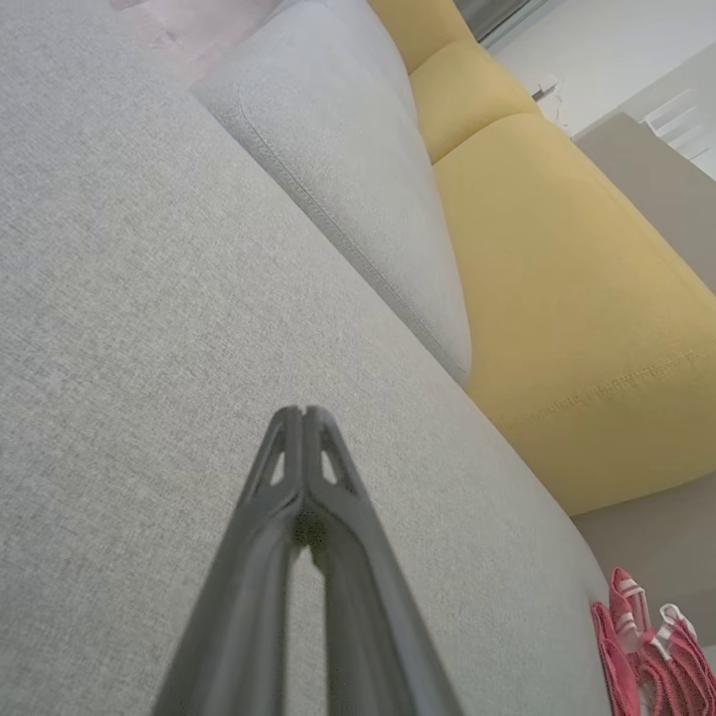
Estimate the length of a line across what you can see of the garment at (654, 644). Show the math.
Real size ≈ 8.4 cm
Endpoints: (602, 656), (695, 636)
Size in the image = √((695 − 602)² + (656 − 636)²) = 95 px
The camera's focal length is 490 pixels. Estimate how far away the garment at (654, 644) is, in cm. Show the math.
Depth = focal length × real size / size in the image = 490 × 8.4 / 95 = 43.3 cm
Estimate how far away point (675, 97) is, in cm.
154.5
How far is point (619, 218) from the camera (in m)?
0.881
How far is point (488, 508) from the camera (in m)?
0.400
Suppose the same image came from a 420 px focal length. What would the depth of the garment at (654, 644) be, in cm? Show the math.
Depth = focal length × real size / size in the image = 420 × 8.4 / 95 = 37.1 cm
